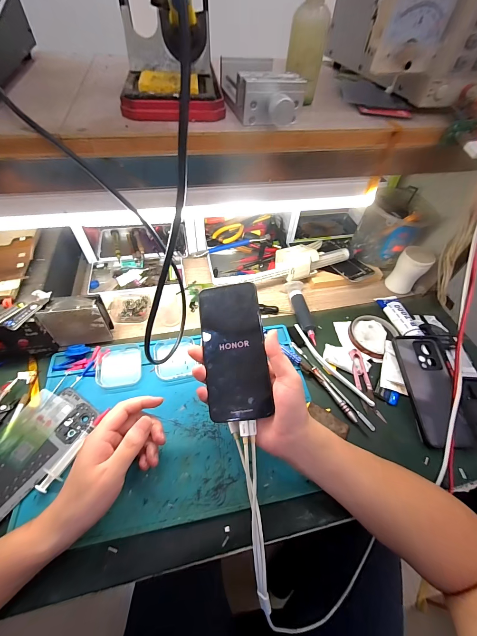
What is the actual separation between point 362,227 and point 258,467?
484mm

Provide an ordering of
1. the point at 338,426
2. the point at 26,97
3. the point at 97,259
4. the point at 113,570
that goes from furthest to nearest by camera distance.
the point at 97,259
the point at 338,426
the point at 113,570
the point at 26,97

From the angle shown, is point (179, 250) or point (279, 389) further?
point (179, 250)

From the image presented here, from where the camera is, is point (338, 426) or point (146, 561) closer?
point (146, 561)

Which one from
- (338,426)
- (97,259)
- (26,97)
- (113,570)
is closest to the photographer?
(26,97)

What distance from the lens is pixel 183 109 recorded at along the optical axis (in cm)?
13.6

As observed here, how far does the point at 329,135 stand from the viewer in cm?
26.4

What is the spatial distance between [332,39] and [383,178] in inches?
9.77

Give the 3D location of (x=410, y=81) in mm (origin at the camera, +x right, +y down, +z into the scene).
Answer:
(183, -253, 288)

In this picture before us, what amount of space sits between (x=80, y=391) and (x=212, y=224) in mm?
425

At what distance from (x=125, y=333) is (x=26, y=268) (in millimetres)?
167

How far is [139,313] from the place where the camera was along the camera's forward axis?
1.556 ft

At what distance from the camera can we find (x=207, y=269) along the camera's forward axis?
558mm

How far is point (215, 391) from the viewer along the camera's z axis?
0.309 m

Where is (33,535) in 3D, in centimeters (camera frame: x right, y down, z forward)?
(-18.6, 19.7, 24.3)

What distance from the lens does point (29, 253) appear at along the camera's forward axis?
1.328ft

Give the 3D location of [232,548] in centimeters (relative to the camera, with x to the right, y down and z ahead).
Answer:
(-0.6, 25.1, 29.3)

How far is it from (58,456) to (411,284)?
63.7cm

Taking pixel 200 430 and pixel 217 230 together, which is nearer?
pixel 200 430

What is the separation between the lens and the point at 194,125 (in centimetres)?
24.4

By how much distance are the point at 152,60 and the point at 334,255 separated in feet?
1.303

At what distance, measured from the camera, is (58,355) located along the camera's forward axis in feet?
1.355

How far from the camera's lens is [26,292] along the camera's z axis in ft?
1.263
